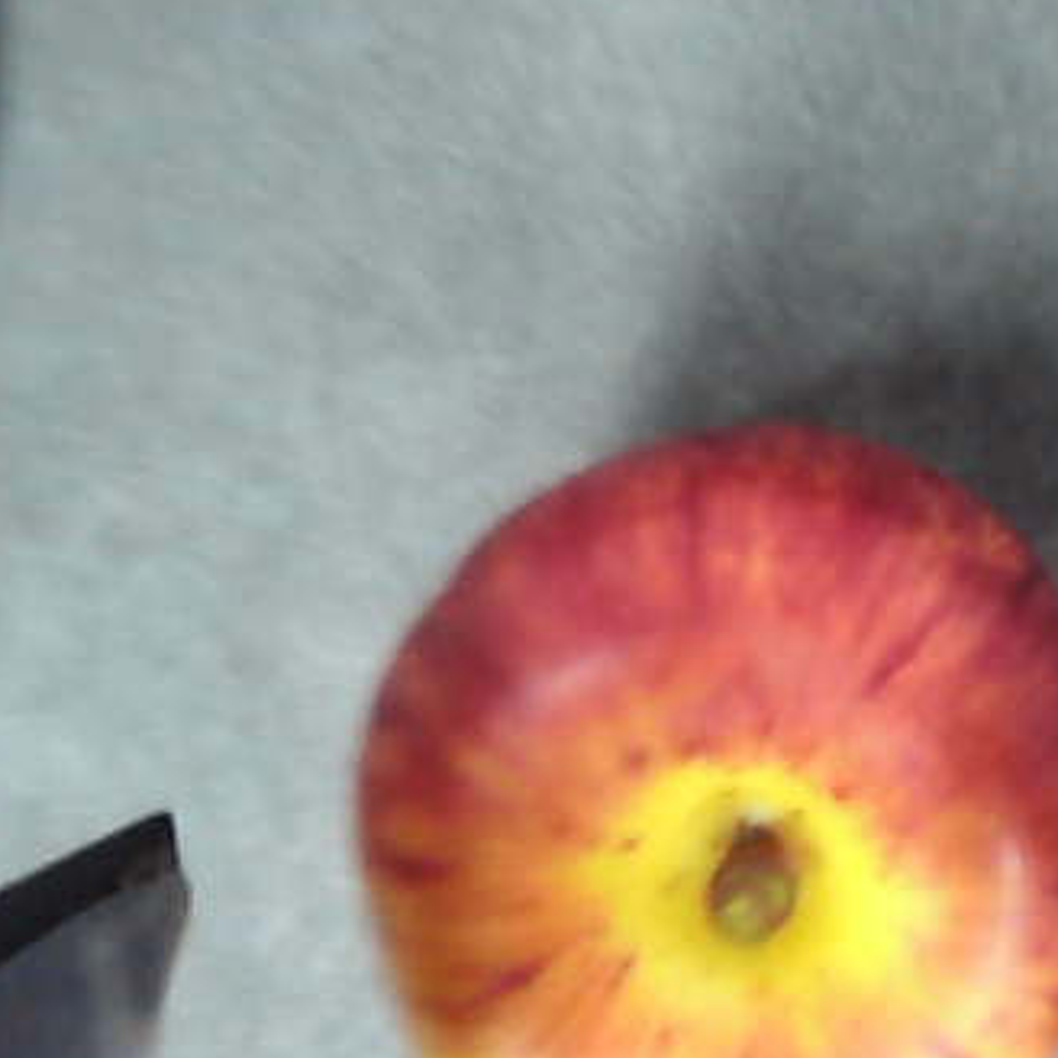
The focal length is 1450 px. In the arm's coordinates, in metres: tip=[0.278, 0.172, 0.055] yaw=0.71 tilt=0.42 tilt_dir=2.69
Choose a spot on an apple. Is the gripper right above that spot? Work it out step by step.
Apple: pixel (746, 820)
Spot straight below the gripper: (705, 856)
Gap right in the image ~ 0.006 m
Gap up in the image ~ 0.005 m
Image right, in the arm's axes = (cos(yaw), sin(yaw)) = (cos(0.71), sin(0.71)) = (0.758, 0.652)
Image up, in the arm's axes = (-sin(yaw), cos(yaw)) = (-0.652, 0.758)
Move = gap right * image right + gap up * image up = 0.006 * (0.758, 0.652) + 0.005 * (-0.652, 0.758) = (0.001, 0.008) m
Target = tip + move = (0.278, 0.172) + (0.001, 0.008) = (0.279, 0.180) m
Length of the move = sqrt(0.001**2 + 0.008**2) = 0.008 m
Lined up (within 0.02 m)? 0.008 < 0.02, so yes
